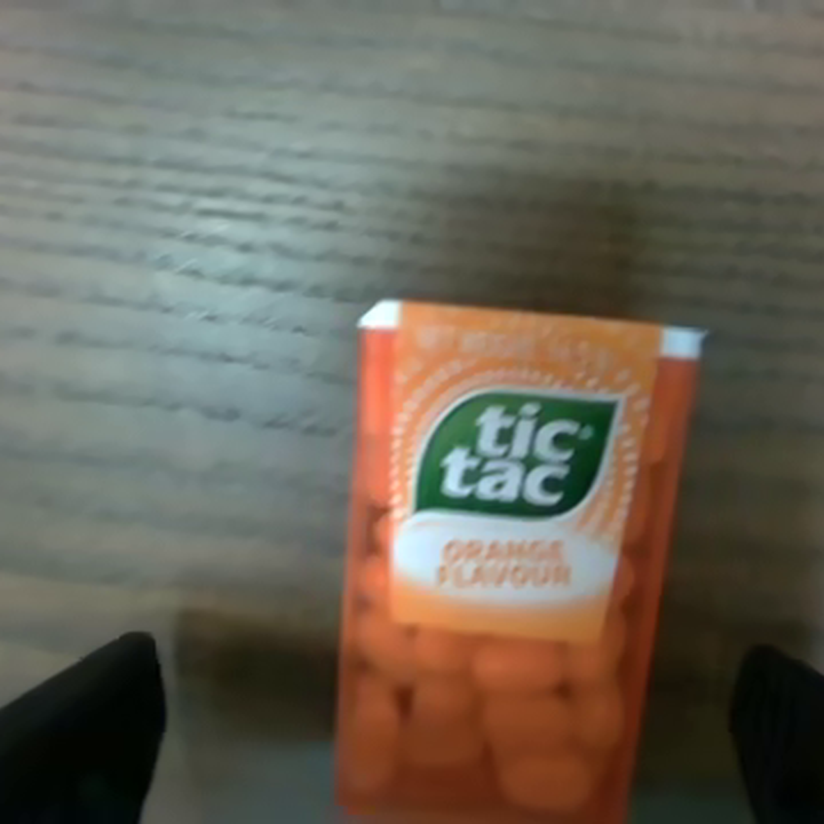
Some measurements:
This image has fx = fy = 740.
end-effector offset to the orange candy box seen at x=516, y=550: 1 centimetre right / 3 centimetres up / 1 centimetre back.
